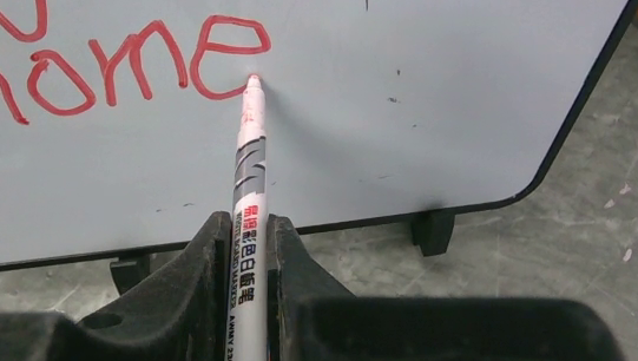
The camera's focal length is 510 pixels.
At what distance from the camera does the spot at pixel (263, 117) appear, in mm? 170 mm
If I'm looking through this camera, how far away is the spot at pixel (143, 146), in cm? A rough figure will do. 20 cm
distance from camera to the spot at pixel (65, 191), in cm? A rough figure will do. 21 cm
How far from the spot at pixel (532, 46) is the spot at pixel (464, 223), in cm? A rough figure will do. 13 cm
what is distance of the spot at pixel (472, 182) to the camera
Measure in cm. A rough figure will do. 26 cm
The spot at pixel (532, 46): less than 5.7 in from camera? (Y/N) N
